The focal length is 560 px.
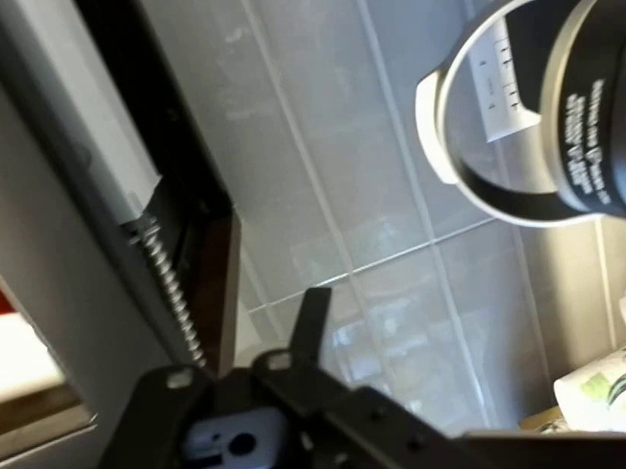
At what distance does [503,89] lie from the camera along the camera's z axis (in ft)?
1.858

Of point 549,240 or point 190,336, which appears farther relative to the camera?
point 549,240

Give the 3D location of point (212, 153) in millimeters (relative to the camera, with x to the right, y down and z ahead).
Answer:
(-98, -80, 568)

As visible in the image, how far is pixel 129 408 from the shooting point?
0.102m

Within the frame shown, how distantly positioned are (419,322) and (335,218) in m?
0.188

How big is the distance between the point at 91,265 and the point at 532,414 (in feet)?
2.402

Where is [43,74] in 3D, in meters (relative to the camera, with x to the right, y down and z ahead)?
(-0.115, -0.069, 0.255)

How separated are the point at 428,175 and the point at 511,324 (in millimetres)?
254

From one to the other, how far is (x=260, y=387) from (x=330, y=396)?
0.061ft

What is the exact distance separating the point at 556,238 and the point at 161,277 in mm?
520

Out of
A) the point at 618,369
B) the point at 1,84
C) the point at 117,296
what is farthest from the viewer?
the point at 618,369

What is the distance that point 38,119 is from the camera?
0.229 metres

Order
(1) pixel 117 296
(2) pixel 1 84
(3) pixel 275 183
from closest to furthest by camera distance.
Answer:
(2) pixel 1 84, (1) pixel 117 296, (3) pixel 275 183

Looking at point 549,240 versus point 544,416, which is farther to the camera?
point 544,416

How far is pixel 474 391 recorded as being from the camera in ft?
2.485

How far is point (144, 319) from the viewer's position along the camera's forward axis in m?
0.282

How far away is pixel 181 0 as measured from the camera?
510 millimetres

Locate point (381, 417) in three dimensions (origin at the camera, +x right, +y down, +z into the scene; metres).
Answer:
(0.011, 0.030, 0.088)

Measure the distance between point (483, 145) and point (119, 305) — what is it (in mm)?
455

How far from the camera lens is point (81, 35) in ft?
0.996

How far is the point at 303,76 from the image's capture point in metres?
0.546

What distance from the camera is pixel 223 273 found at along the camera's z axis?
45.6 cm

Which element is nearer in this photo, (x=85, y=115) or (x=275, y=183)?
(x=85, y=115)
